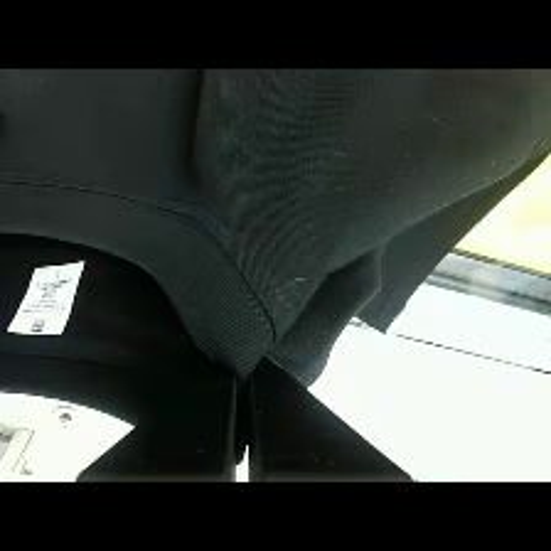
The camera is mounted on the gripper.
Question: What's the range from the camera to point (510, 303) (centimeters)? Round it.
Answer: 39 cm or so.

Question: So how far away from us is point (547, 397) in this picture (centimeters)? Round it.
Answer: Roughly 41 cm from the viewpoint.

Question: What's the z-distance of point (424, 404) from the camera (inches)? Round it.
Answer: Approximately 16 in.

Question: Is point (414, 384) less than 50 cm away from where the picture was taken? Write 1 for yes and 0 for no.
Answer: 1

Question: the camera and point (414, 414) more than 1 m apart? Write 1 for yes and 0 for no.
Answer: 0

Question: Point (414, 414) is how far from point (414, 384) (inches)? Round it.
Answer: 1 in or so.

